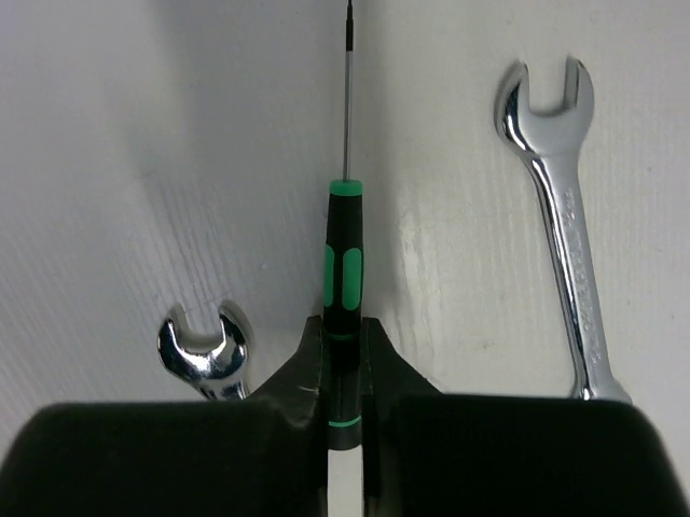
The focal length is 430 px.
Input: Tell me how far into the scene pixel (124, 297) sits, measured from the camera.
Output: 0.144 metres
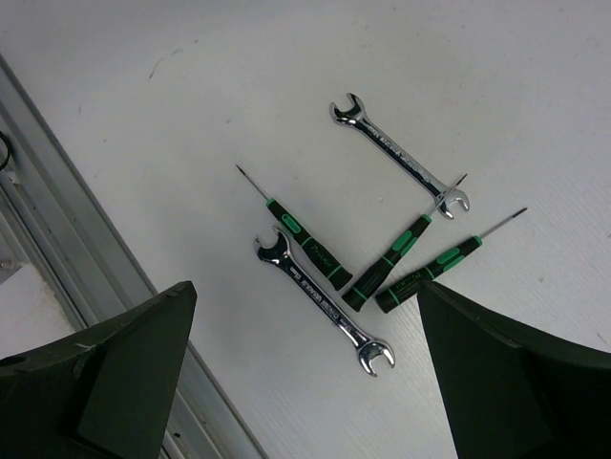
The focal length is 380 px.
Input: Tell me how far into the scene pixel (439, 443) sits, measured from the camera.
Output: 0.293 metres
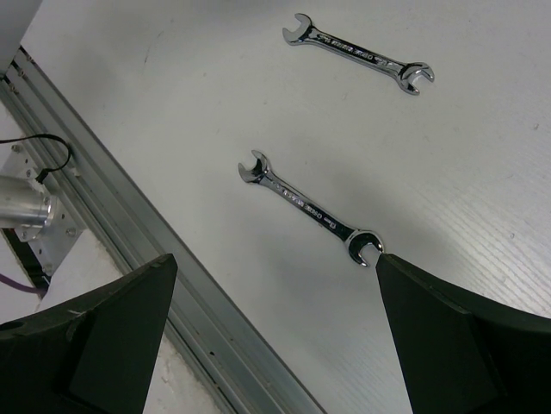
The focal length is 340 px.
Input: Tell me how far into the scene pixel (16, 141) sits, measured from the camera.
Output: 0.484 metres
